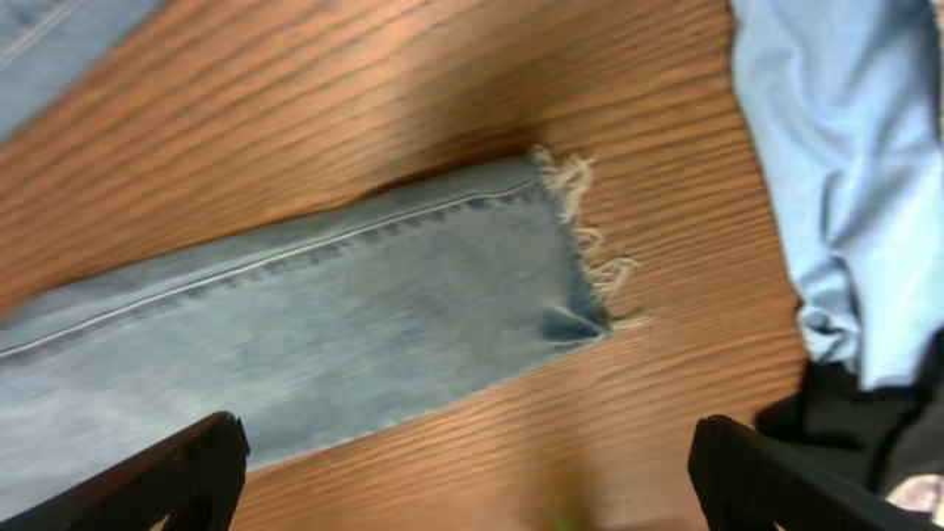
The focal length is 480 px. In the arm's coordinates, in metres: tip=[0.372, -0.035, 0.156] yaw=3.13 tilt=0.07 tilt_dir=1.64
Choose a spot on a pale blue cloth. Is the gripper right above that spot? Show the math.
Pale blue cloth: at (837, 56)
Going straight down, the gripper lands at: (467, 176)
Error right in the image ≈ 0.159 m
Error up in the image ≈ 0.057 m
Image right, in the arm's axes = (cos(yaw), sin(yaw)) = (cos(3.13), sin(3.13)) = (-1.000, 0.012)
Image up, in the arm's axes = (-sin(yaw), cos(yaw)) = (-0.012, -1.000)
Move = error right * image right + error up * image up = 0.159 * (-1.000, 0.012) + 0.057 * (-0.012, -1.000) = (-0.160, -0.055) m
Target = tip + move = (0.372, -0.035) + (-0.160, -0.055) = (0.212, -0.090) m
Length of the move = sqrt((-0.160)^2 + (-0.055)^2) = 0.169 m
Lined up (within 0.02 m)? 0.169 >= 0.02, so no
